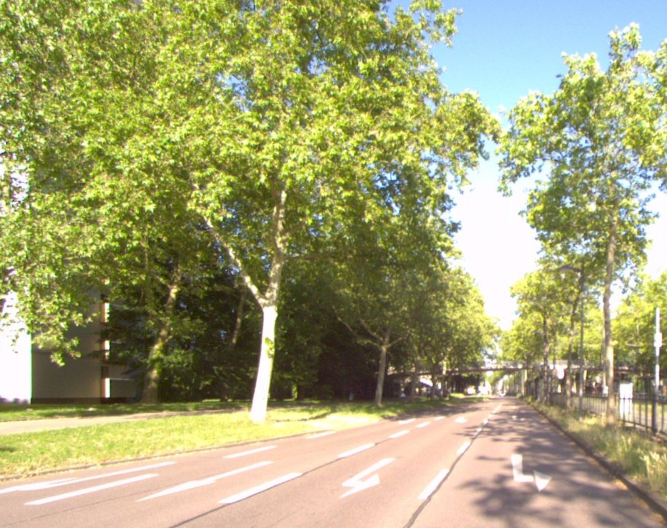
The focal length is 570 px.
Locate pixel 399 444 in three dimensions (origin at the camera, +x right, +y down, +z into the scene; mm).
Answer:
(2035, 5617, 17820)

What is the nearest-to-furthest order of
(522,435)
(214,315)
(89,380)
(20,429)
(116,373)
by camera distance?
(522,435) → (20,429) → (214,315) → (89,380) → (116,373)

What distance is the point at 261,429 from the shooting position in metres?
22.1

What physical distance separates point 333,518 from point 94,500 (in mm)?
4834

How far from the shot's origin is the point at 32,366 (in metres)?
40.9

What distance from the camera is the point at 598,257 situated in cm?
1892

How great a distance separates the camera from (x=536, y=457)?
12.3m

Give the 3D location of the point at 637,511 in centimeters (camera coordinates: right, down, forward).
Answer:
(382, 305, 620)

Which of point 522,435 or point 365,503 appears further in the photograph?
point 522,435

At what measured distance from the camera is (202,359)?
39.6 meters

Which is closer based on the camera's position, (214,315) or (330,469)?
(330,469)

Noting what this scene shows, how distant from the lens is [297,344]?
4779cm

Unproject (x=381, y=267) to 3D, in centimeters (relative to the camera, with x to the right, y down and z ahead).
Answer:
(251, 9, 2922)

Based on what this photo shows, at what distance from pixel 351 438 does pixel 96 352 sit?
2415 cm

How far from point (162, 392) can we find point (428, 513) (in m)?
33.1

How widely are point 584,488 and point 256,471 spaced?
7.69m

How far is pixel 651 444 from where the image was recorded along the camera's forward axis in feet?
35.7

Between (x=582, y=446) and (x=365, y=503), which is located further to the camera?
(x=582, y=446)

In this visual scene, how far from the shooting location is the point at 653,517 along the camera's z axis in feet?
18.2

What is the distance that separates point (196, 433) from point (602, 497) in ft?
49.6

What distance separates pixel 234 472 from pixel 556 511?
27.1 ft

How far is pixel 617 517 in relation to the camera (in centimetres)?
607

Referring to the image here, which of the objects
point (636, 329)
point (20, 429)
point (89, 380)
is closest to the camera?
point (20, 429)
